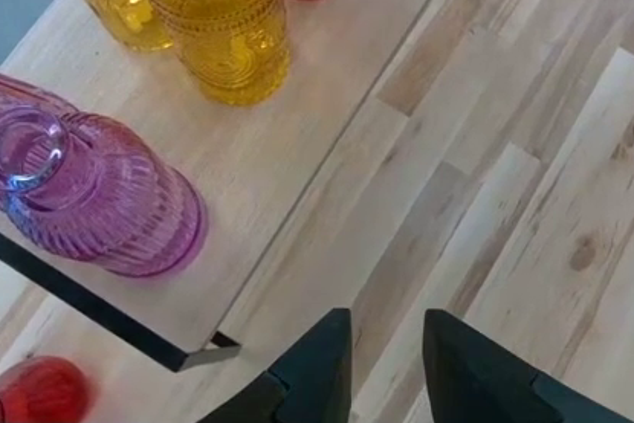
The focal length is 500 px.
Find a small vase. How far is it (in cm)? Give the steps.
Location: (106, 208)
Opposite edges: (69, 257), (112, 120)
Size in pixels = √((112 - 69)² + (257 - 120)²) = 144 px
Real size ≈ 5.7 cm
Depth = focal length × real size / size in pixels = 500 × 5.7 / 144 = 19.8 cm
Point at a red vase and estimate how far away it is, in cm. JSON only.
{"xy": [37, 399], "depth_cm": 34.4}
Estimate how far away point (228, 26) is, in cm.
22.2
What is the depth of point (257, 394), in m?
0.067
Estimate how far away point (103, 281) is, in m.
0.276
